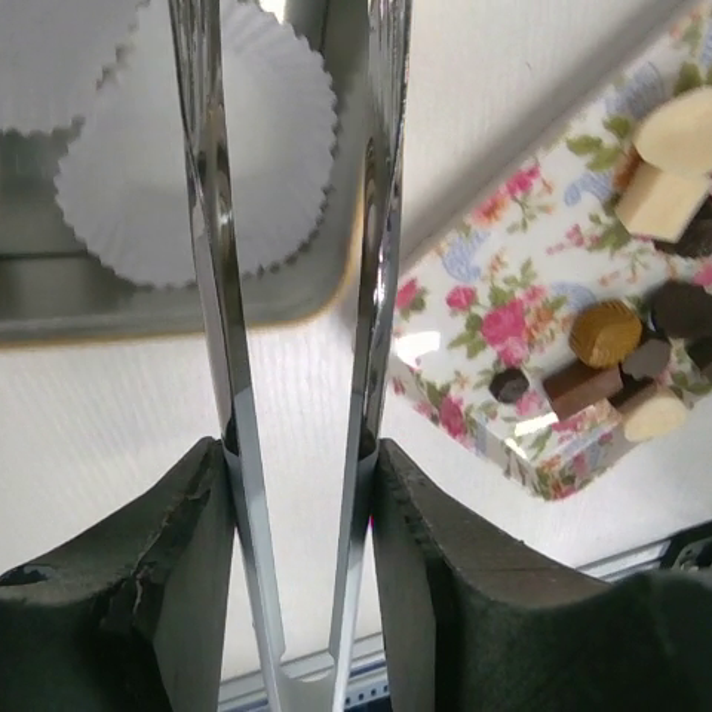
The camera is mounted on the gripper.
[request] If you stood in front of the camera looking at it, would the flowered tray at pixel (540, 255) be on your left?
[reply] yes
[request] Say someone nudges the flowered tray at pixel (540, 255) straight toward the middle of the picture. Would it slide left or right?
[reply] left
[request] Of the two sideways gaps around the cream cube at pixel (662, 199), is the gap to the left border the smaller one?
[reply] no
